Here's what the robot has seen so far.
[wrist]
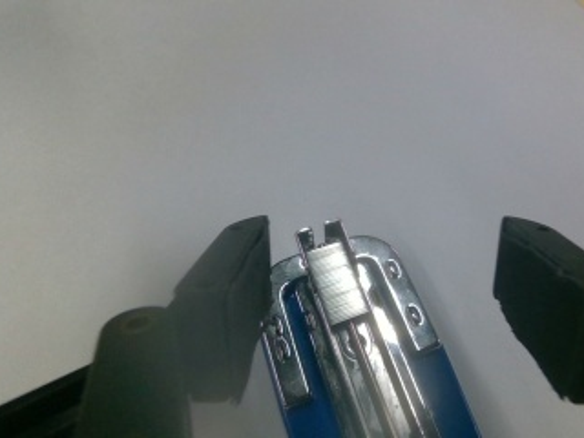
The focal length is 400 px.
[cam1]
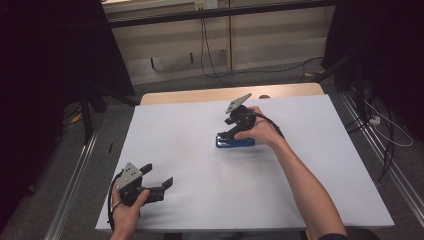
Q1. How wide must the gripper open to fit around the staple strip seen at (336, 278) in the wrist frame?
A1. The staple strip seen at (336, 278) in the wrist frame is approximately 1.2 centimetres in width.

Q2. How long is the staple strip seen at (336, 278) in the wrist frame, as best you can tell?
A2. Judging from the image, the staple strip seen at (336, 278) in the wrist frame is about 2.3 centimetres long.

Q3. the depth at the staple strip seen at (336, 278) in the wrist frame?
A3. From the lens, the staple strip seen at (336, 278) in the wrist frame is about 11.8 centimetres away.

